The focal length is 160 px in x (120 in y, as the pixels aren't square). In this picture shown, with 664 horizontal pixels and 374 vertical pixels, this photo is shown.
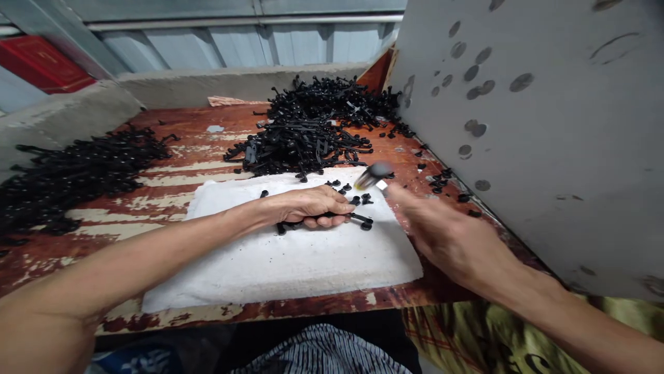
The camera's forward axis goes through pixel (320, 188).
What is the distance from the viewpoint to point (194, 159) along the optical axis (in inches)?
16.10

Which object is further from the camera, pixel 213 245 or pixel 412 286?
pixel 412 286

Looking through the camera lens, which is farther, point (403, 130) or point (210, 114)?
point (210, 114)

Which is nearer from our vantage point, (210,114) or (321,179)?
(321,179)

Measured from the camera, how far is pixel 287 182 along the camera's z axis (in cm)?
31.6

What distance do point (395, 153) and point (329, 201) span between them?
29.8 cm

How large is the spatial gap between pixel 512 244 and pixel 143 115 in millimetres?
1094

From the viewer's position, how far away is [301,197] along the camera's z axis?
0.619 ft

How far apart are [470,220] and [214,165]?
1.564 feet

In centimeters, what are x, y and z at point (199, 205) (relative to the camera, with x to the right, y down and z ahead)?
(-21.6, 4.1, 28.9)

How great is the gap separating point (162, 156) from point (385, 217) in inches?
22.21

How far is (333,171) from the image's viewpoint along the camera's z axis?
1.084ft

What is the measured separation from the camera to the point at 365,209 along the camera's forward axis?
10.61 inches

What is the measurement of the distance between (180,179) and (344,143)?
1.313 ft

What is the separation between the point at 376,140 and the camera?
0.442 m

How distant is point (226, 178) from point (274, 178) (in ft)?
0.404

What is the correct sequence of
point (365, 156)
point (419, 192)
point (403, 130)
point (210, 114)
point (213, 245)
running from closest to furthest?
point (213, 245), point (419, 192), point (365, 156), point (403, 130), point (210, 114)

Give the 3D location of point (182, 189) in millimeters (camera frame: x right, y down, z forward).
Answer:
(-292, 3, 341)

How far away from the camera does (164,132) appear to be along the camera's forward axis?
19.72 inches

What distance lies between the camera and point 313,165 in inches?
13.17

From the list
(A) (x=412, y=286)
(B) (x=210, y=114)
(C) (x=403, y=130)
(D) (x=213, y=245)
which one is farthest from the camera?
(B) (x=210, y=114)

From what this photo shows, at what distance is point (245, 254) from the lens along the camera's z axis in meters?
0.227

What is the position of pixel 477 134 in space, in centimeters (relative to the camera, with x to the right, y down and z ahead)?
(27.3, -12.5, 28.1)
